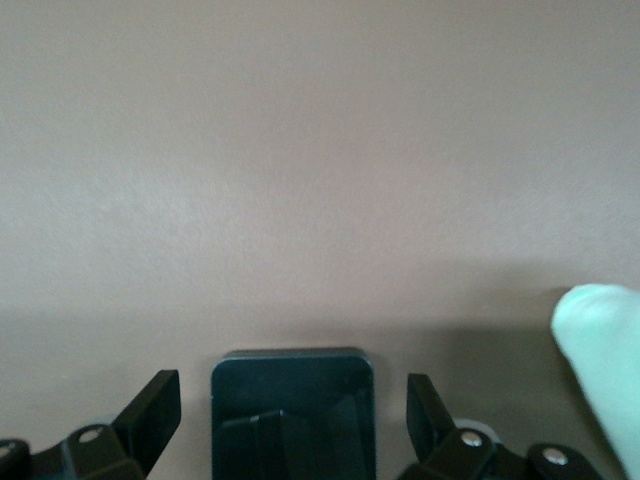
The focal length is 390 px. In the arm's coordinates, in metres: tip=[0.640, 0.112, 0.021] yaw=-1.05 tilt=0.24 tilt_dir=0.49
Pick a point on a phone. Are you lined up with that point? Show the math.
Phone: at (292, 400)
Going straight down, the gripper lands at: (298, 374)
Offset right in the picture ≈ -0.003 m
Offset up in the picture ≈ -0.012 m
Picture right, in the arm's axes = (cos(yaw), sin(yaw)) = (cos(-1.05), sin(-1.05)) = (0.498, -0.867)
Picture up, in the arm's axes = (-sin(yaw), cos(yaw)) = (0.867, 0.498)
Move = offset right × picture right + offset up × picture up = -0.003 × (0.498, -0.867) + (-0.012) × (0.867, 0.498) = (-0.012, -0.003) m
Target = tip + move = (0.640, 0.112) + (-0.012, -0.003) = (0.628, 0.109) m
Distance to move = √((-0.012)² + (-0.003)²) = 0.012 m
Lined up (within 0.02 m)? 0.012 < 0.02, so yes
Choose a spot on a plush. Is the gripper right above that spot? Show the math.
Plush: at (600, 349)
Going straight down, the gripper lands at: (298, 374)
Offset right in the picture ≈ 0.123 m
Offset up in the picture ≈ 0.013 m
Picture right, in the arm's axes = (cos(yaw), sin(yaw)) = (cos(-1.05), sin(-1.05)) = (0.498, -0.867)
Picture up, in the arm's axes = (-sin(yaw), cos(yaw)) = (0.867, 0.498)
Move = offset right × picture right + offset up × picture up = 0.123 × (0.498, -0.867) + 0.013 × (0.867, 0.498) = (0.073, -0.100) m
Target = tip + move = (0.640, 0.112) + (0.073, -0.100) = (0.713, 0.012) m
Distance to move = √(0.073² + (-0.100)²) = 0.124 m
Lined up (within 0.02 m)? 0.124 ≥ 0.02, so no
